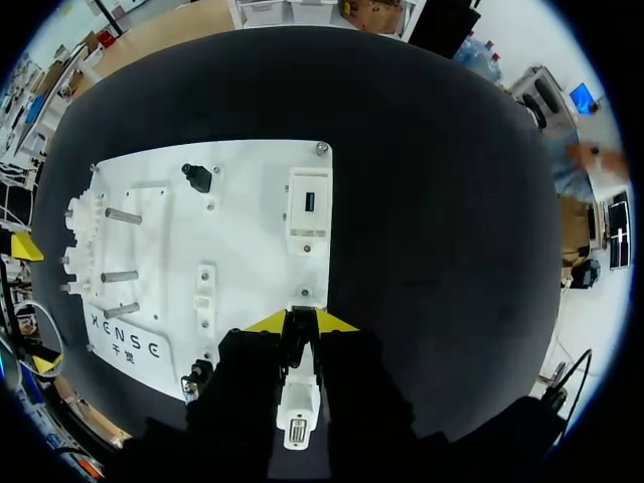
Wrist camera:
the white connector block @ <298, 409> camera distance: 9.1cm
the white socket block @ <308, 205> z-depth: 13.4cm
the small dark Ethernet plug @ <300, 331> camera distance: 10.0cm
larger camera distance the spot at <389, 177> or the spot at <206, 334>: the spot at <389, 177>
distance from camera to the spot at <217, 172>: 15.6cm
